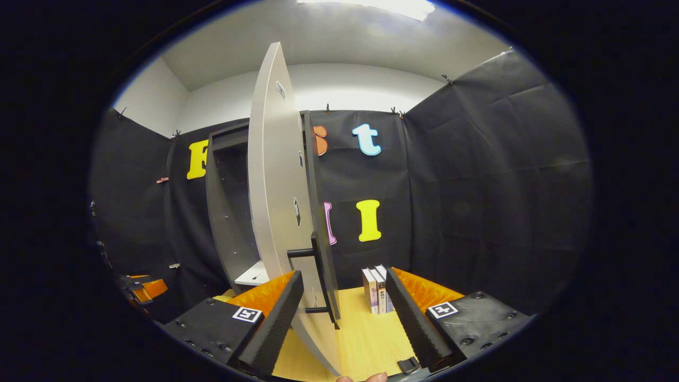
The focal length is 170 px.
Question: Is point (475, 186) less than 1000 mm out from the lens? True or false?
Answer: True.

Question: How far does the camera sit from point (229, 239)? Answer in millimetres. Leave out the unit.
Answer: 513

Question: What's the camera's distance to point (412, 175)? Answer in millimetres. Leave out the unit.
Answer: 995

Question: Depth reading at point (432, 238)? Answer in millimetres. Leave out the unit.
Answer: 814

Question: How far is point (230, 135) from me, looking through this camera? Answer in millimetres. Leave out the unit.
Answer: 437

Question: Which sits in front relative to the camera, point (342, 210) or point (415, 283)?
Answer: point (415, 283)

